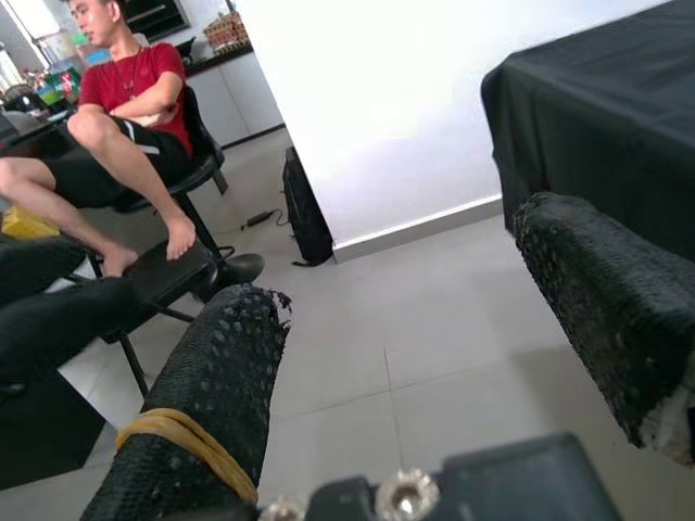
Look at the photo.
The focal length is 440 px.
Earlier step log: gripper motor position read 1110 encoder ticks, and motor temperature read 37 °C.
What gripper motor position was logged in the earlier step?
The logged gripper motor position was 1110 encoder ticks.
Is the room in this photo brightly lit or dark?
The room is brightly lit.
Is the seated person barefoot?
Yes, the seated person's feet are bare.
I want to know how far the person seen at (121, 121) is from the camera.
128.8 cm
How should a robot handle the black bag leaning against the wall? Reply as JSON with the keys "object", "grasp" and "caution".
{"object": "black bag", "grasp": "grip the fabric near the top and lift slowly", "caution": "avoid snagging the cable on the floor nearby"}
